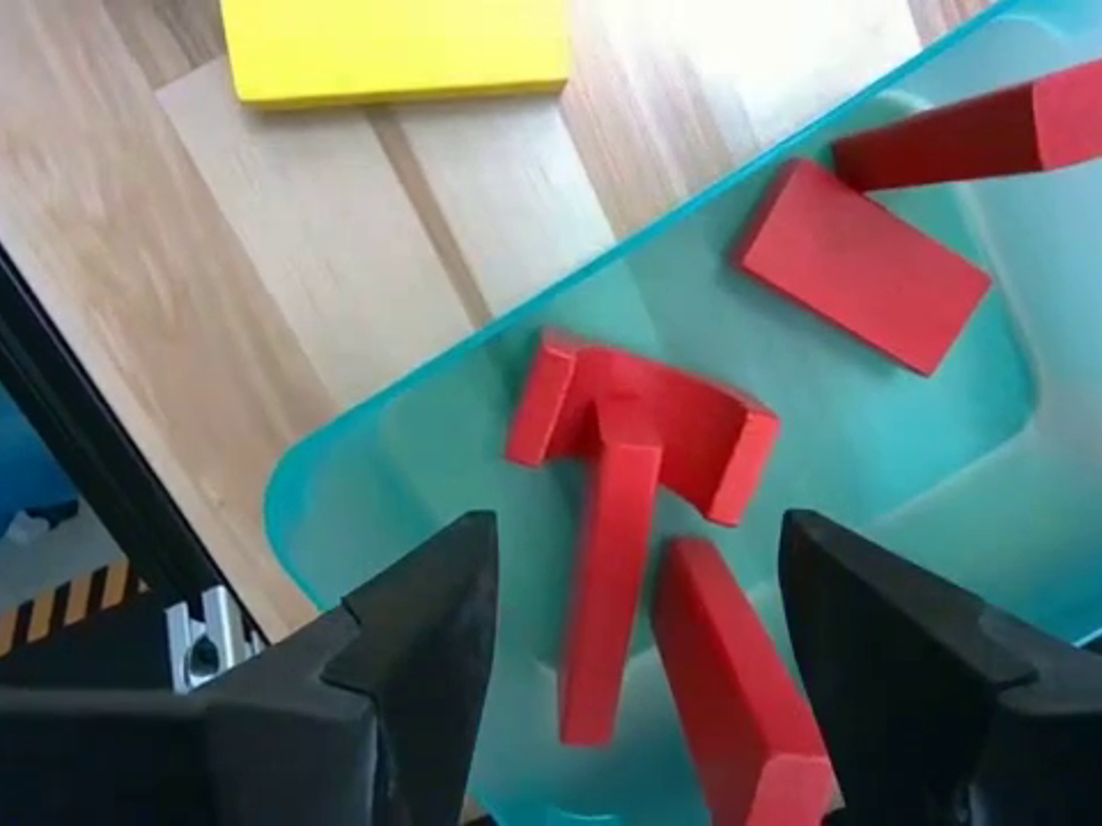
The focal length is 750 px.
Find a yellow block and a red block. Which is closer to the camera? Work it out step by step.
Yellow block: pixel (317, 49), depth: about 16.4 cm
Red block: pixel (1038, 127), depth: about 11.9 cm
Compare the depths: 11.9 < 16.4
Closer: red block
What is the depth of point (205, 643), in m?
0.212
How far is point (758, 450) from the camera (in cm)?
17.9
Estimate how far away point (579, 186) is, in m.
0.191
